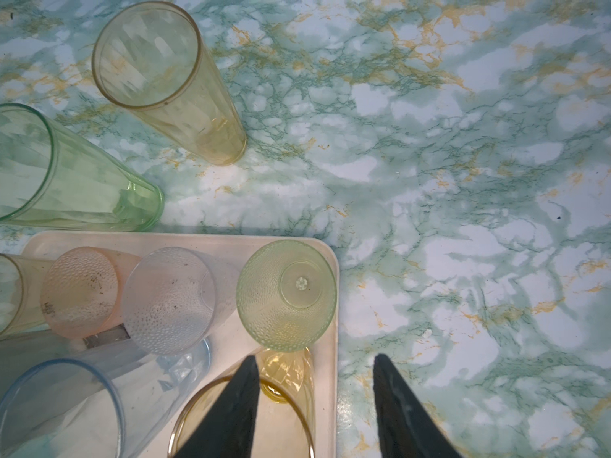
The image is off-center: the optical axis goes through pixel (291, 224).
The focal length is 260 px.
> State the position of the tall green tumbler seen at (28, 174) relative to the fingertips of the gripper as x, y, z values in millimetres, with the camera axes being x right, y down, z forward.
(-241, -88, 122)
